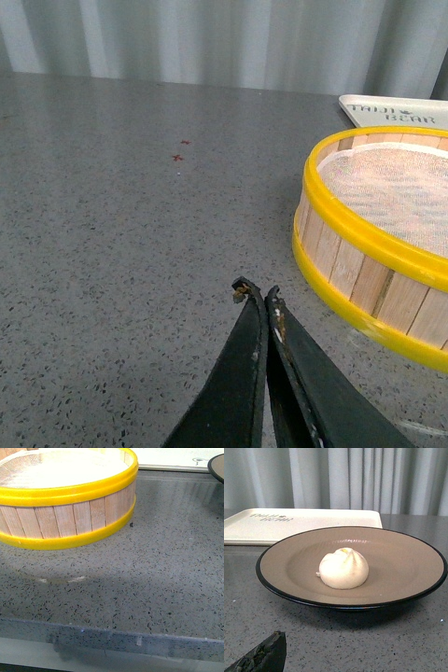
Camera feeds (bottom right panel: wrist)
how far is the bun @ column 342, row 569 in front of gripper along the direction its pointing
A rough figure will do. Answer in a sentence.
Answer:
Along the tool axis, the bun @ column 342, row 569 sits beyond the tool tip by 6 inches.
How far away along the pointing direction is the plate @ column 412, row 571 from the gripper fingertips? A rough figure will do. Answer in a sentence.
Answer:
Ignoring sideways offset, the plate @ column 412, row 571 is ahead of the fingertips along the approach axis by 7 inches.
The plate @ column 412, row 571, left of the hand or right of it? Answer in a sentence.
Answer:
In this image, the plate @ column 412, row 571 sits on the gripper's right.
